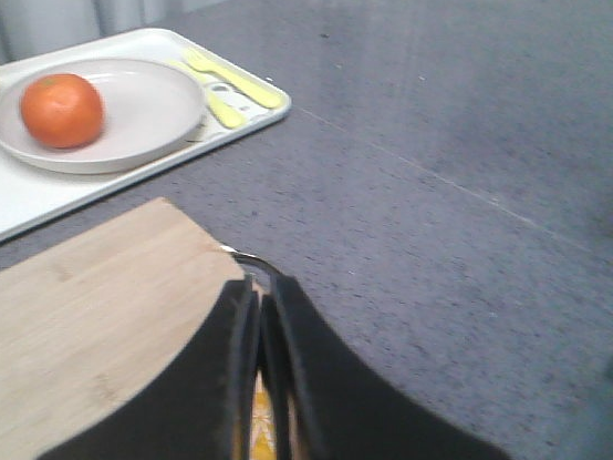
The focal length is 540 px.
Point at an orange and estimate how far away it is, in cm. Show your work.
Position in the image: (61, 105)
Opposite edges: (61, 73), (61, 147)
Apparent size = 147 - 73 = 74 px
Actual size ~ 6.6 cm
Distance = focal length * actual size / apparent size = 540 * 6.6 / 74 = 48.2 cm
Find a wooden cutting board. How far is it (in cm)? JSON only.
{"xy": [27, 356], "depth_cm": 31.0}
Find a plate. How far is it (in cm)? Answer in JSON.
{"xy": [154, 103], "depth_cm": 57.0}
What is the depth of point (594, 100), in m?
0.596
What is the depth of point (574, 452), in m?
0.287
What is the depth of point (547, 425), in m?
0.299
